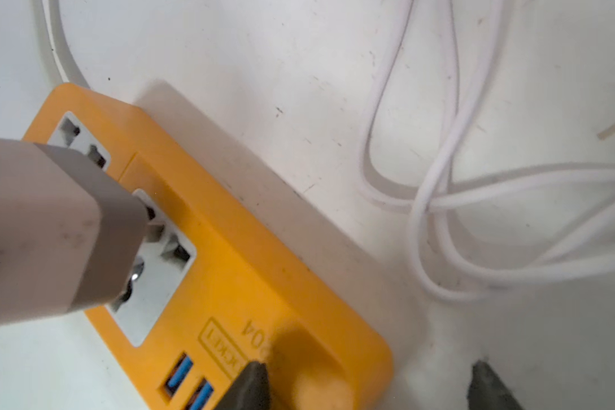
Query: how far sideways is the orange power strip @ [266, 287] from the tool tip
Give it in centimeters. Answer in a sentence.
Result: The TCP must translate sideways to align with the orange power strip @ [266, 287], by 2.7 centimeters to the left.
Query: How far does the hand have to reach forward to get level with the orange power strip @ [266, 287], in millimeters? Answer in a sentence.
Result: To be level with the orange power strip @ [266, 287], the gripper must still advance 15 millimeters.
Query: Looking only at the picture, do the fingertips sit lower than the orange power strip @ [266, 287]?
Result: Yes.
